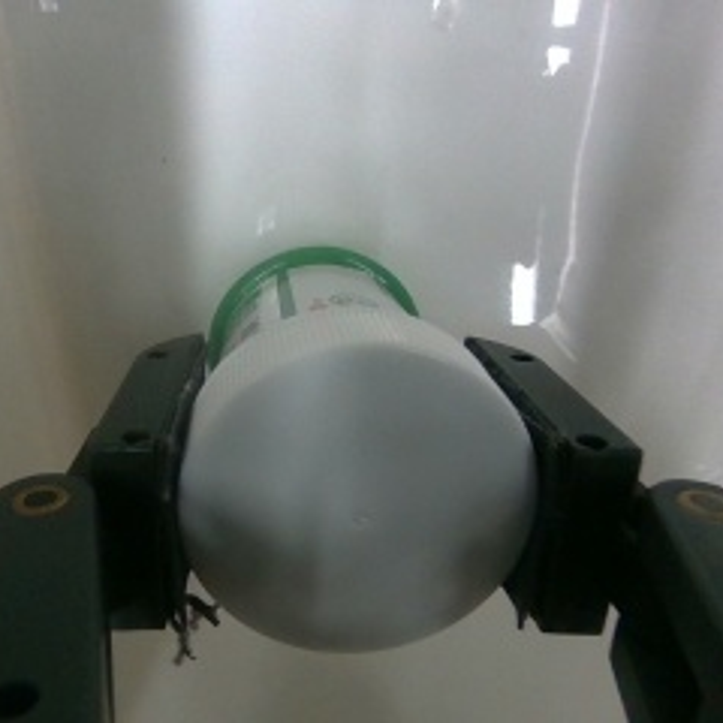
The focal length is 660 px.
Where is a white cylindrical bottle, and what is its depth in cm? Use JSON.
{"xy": [356, 504], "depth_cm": 7.4}
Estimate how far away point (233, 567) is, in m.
0.077
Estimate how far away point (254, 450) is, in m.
0.073
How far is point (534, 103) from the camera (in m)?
0.117
